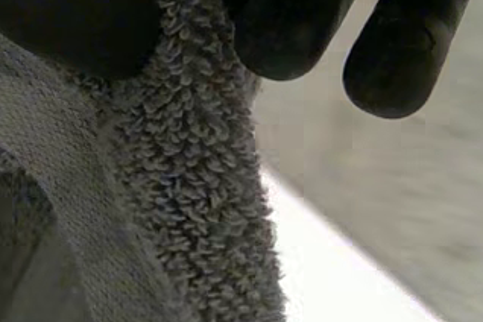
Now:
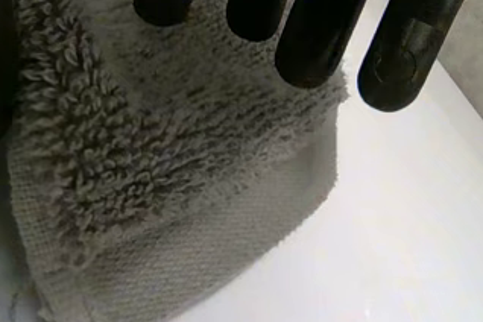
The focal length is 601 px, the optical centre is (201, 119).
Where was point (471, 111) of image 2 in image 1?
out of view
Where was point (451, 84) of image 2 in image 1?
out of view
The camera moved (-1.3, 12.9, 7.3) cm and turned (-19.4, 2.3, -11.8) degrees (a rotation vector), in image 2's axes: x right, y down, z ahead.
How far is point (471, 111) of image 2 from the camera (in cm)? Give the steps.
Same point in image 1: out of view, so can't triangulate
Depth by eye ~ 56.3 cm
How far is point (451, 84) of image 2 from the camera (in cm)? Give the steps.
Same point in image 1: out of view, so can't triangulate
Depth by eye ~ 56.7 cm
